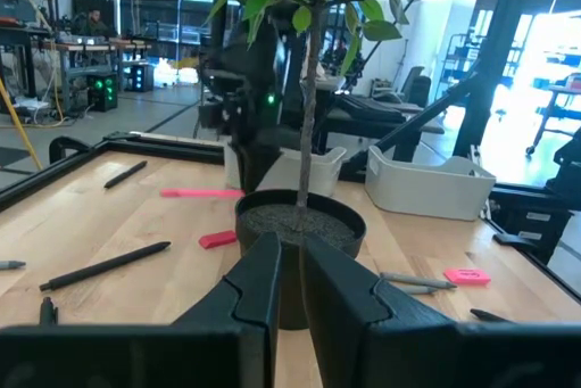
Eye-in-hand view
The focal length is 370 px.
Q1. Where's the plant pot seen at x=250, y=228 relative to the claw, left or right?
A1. left

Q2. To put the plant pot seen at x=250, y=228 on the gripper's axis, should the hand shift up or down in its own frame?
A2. down

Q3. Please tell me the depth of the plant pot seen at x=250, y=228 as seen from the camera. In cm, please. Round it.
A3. 32 centimetres

